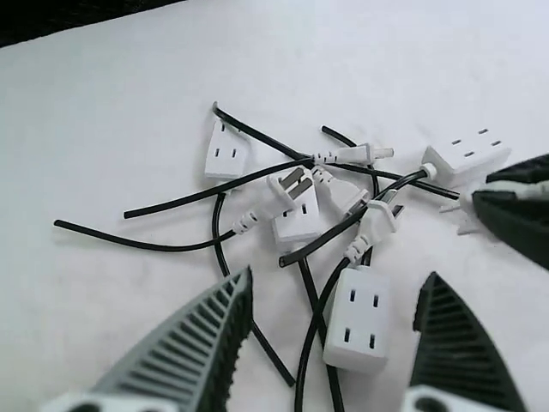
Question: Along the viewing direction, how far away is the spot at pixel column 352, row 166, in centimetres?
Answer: 23.2 cm.

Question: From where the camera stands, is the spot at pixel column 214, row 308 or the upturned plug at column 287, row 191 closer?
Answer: The spot at pixel column 214, row 308.

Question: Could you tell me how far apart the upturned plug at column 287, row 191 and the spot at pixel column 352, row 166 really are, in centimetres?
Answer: 4.9 cm.

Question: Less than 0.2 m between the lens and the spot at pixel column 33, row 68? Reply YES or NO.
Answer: NO.

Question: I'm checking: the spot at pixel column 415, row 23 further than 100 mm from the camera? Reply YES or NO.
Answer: YES.

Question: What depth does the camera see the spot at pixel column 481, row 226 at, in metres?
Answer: 0.128 m.

